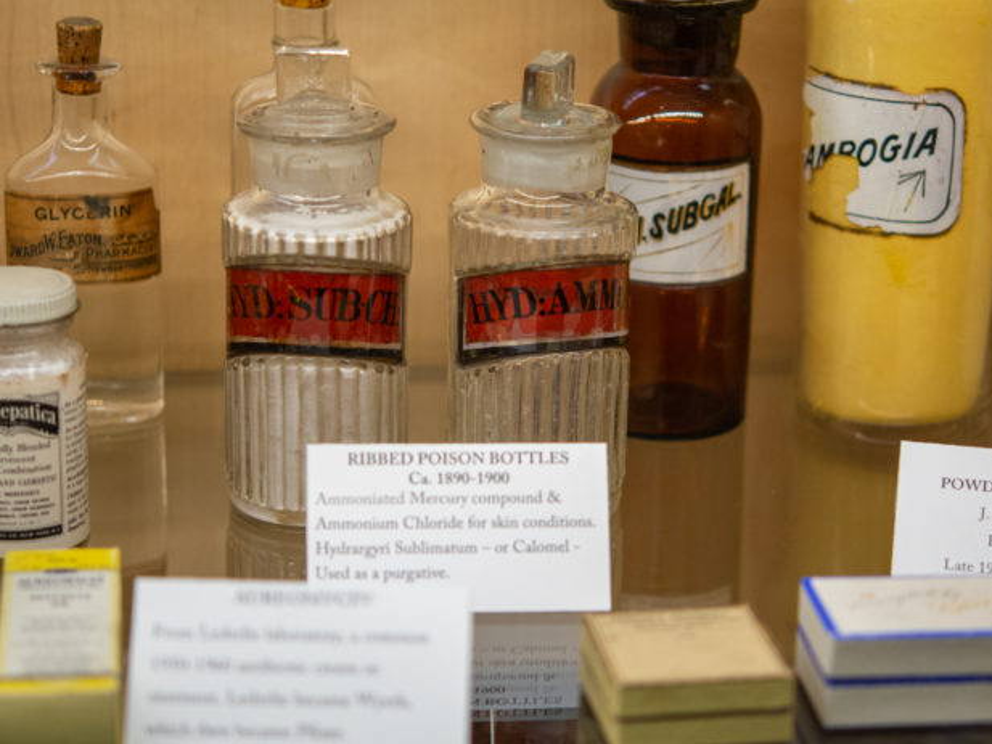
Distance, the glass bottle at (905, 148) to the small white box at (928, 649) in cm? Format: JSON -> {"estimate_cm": 21.9}
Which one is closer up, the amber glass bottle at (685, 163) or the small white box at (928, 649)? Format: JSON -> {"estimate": "small white box"}
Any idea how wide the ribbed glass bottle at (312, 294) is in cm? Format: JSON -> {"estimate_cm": 5.6}
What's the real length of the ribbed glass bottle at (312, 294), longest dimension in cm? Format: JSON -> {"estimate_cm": 15.3}
